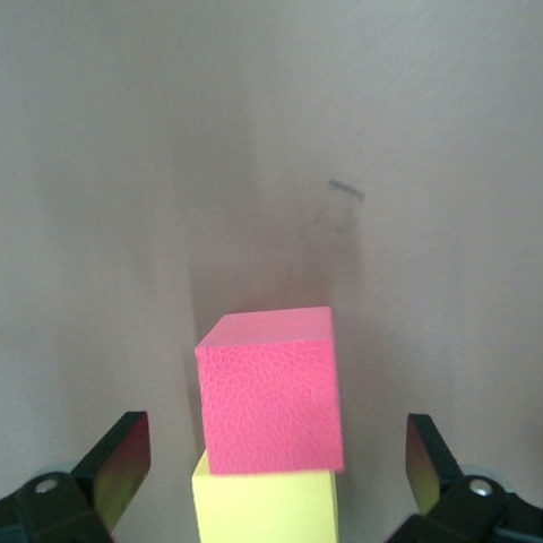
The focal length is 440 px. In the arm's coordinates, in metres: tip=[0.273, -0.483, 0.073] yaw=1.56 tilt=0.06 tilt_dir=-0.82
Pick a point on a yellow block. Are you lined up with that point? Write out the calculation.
Yellow block: at (266, 509)
Going straight down, the gripper lands at: (282, 419)
Offset right in the image ≈ -0.009 m
Offset up in the image ≈ -0.043 m
Image right, in the arm's axes = (cos(yaw), sin(yaw)) = (cos(1.56), sin(1.56)) = (0.011, 1.000)
Image up, in the arm's axes = (-sin(yaw), cos(yaw)) = (-1.000, 0.011)
Move = offset right × image right + offset up × image up = -0.009 × (0.011, 1.000) + (-0.043) × (-1.000, 0.011) = (0.043, -0.009) m
Target = tip + move = (0.273, -0.483) + (0.043, -0.009) = (0.316, -0.492) m
Distance to move = √(0.043² + (-0.009)²) = 0.044 m
Lined up (within 0.02 m)? 0.044 ≥ 0.02, so no
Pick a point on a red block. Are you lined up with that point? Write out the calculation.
Red block: at (270, 388)
Going straight down, the gripper lands at: (282, 419)
Offset right in the image ≈ -0.005 m
Offset up in the image ≈ 0.014 m
Image right, in the arm's axes = (cos(yaw), sin(yaw)) = (cos(1.56), sin(1.56)) = (0.011, 1.000)
Image up, in the arm's axes = (-sin(yaw), cos(yaw)) = (-1.000, 0.011)
Move = offset right × image right + offset up × image up = -0.005 × (0.011, 1.000) + 0.014 × (-1.000, 0.011) = (-0.014, -0.005) m
Target = tip + move = (0.273, -0.483) + (-0.014, -0.005) = (0.259, -0.488) m
Distance to move = √((-0.014)² + (-0.005)²) = 0.015 m
Lined up (within 0.02 m)? 0.015 < 0.02, so yes
